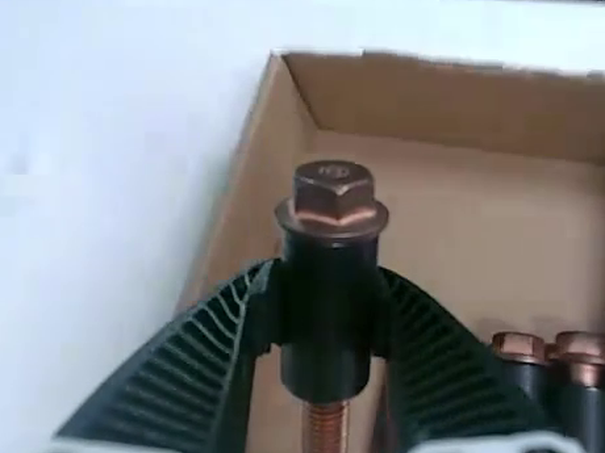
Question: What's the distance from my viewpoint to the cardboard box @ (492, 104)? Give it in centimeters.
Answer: The cardboard box @ (492, 104) sits about 19.6 cm away.

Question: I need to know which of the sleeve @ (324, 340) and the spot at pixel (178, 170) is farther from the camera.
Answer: The more distant is the spot at pixel (178, 170).

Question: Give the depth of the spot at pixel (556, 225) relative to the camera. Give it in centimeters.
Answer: It's about 20.5 cm away.

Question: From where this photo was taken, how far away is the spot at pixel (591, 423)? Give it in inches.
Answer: I'd say 6.5 in.

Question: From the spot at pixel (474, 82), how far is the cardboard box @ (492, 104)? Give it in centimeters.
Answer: Roughly 1.3 cm.

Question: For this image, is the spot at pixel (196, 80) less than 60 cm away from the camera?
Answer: Yes.

